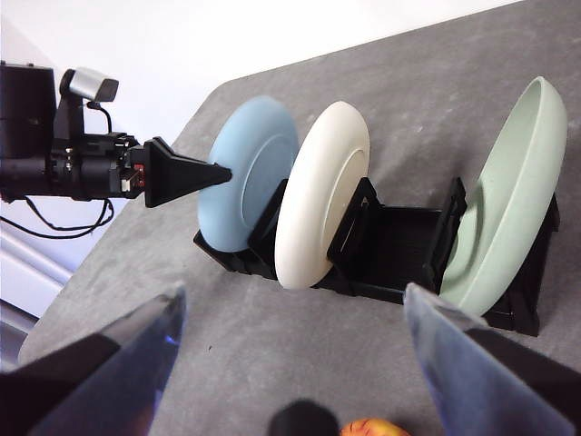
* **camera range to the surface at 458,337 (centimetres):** 10
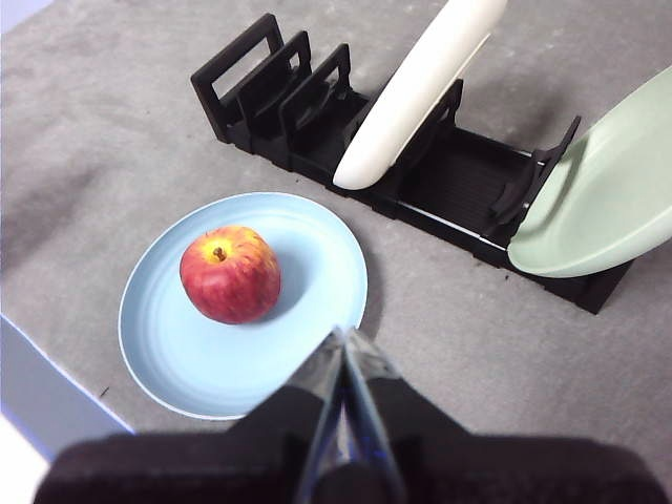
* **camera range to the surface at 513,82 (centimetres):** 51
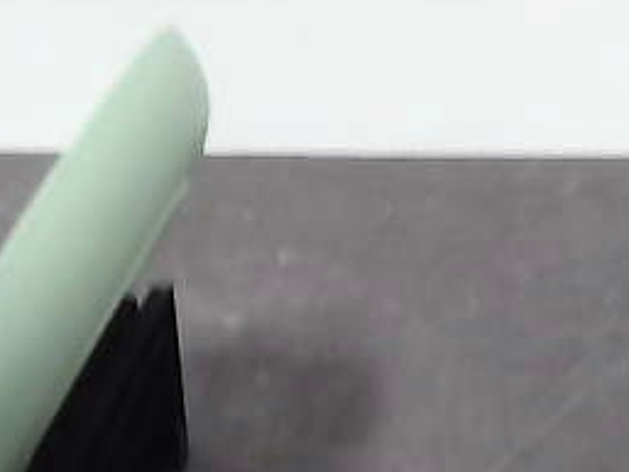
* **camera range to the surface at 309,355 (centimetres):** 52
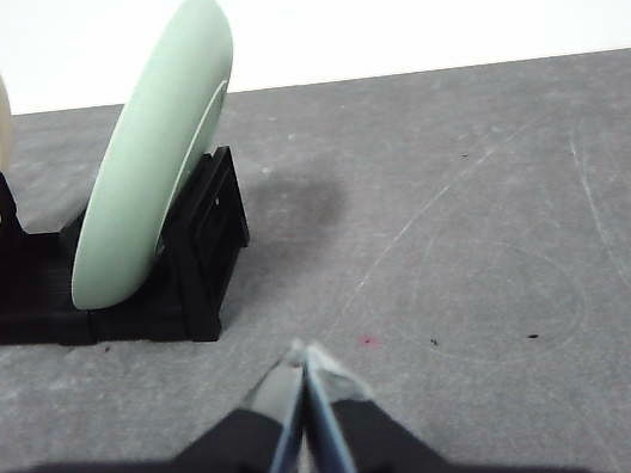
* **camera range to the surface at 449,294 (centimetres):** 33
